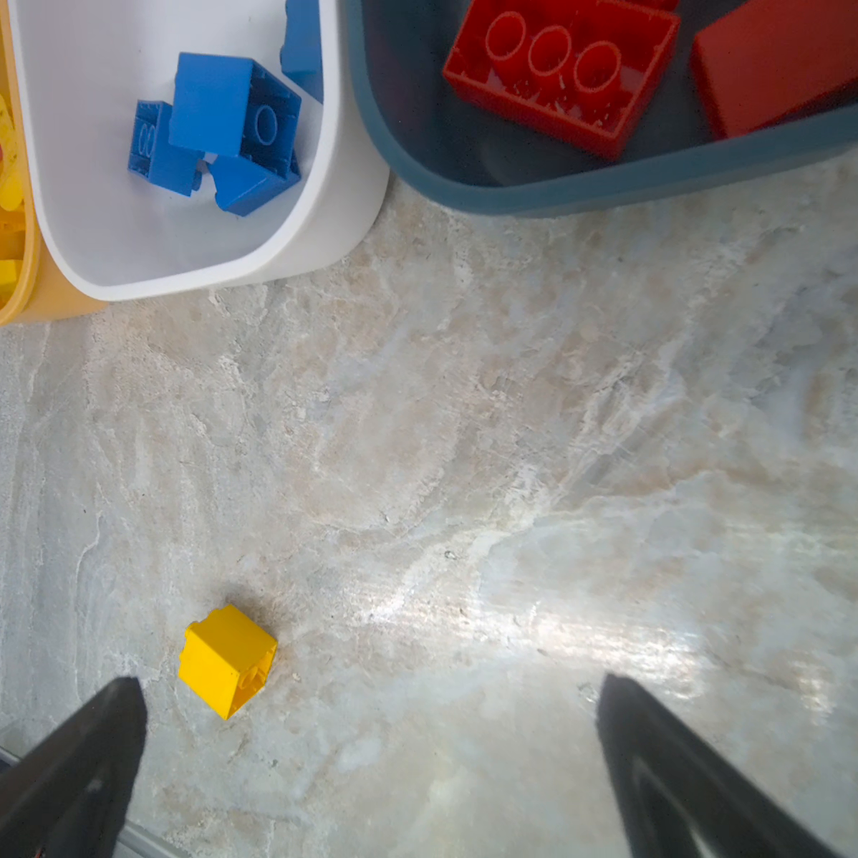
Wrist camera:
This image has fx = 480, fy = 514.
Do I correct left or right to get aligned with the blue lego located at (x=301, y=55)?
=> left
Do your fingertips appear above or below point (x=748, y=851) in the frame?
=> above
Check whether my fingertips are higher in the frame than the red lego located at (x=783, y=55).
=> no
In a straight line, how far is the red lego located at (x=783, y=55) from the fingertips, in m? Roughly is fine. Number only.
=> 0.19
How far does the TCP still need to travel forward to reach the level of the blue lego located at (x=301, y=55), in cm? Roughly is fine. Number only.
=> 16
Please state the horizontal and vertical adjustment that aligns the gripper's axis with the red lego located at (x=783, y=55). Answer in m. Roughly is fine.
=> 0.12 right, then 0.11 up
